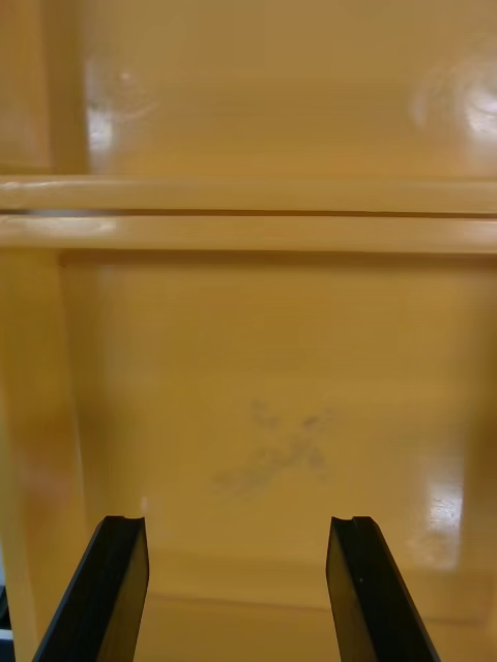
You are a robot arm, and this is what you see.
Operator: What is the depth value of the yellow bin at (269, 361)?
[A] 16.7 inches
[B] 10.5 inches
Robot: B
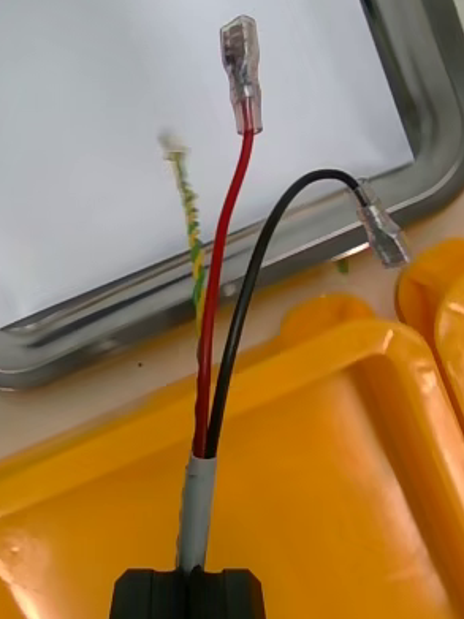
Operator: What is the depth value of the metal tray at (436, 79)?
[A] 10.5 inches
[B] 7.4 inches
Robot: A
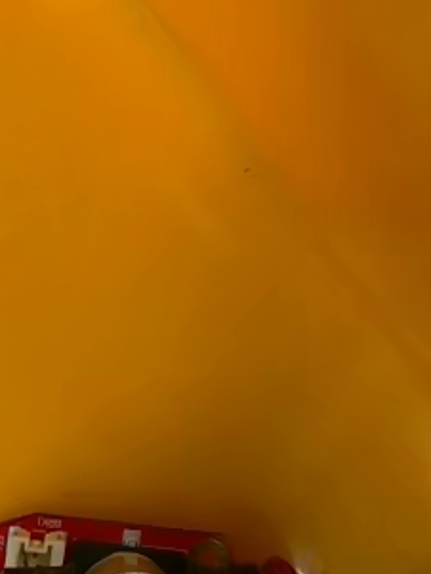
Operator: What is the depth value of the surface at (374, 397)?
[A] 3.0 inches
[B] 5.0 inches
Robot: B
